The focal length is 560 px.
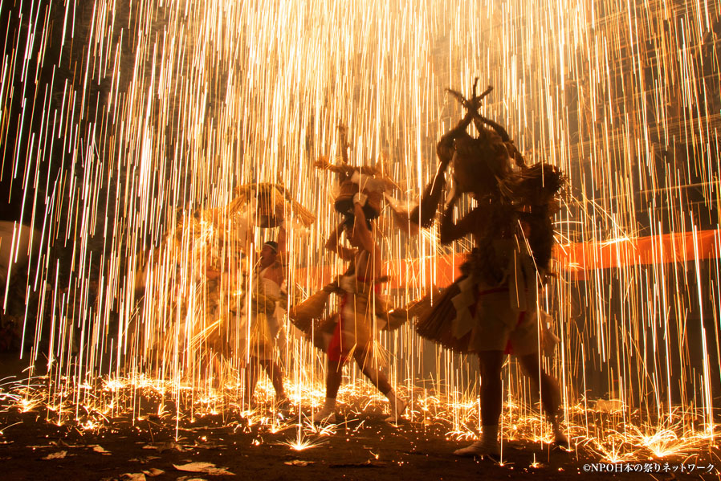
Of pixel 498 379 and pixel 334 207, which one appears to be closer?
pixel 498 379

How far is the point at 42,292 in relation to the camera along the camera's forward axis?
29.5ft

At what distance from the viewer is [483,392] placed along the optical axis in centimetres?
233

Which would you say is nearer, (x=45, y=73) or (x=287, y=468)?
(x=287, y=468)

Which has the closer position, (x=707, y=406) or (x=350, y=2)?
(x=707, y=406)

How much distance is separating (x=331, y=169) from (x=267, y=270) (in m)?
0.84

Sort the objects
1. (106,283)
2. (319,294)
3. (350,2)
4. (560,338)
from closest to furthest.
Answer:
(319,294)
(560,338)
(350,2)
(106,283)

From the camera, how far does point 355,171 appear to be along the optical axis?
3757mm

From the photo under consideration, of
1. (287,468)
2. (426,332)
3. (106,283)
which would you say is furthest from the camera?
(106,283)

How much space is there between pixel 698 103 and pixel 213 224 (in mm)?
7609

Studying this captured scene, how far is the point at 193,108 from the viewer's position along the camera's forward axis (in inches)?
435

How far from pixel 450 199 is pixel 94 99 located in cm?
830

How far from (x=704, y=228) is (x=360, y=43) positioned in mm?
7045

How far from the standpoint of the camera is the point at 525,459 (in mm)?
2231

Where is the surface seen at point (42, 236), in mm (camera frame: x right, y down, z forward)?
(-5099, -64, 8953)

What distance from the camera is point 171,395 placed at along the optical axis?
4.85 meters

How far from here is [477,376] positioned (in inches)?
204

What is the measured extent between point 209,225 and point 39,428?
2.41m

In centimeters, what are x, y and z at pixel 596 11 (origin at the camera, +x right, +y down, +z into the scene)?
(411, -398, 971)

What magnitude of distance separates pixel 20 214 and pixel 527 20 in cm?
946

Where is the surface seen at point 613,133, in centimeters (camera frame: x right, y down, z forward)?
(381, -161, 844)

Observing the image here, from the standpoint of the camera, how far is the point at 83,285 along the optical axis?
9.89 metres

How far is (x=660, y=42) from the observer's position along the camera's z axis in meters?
8.88
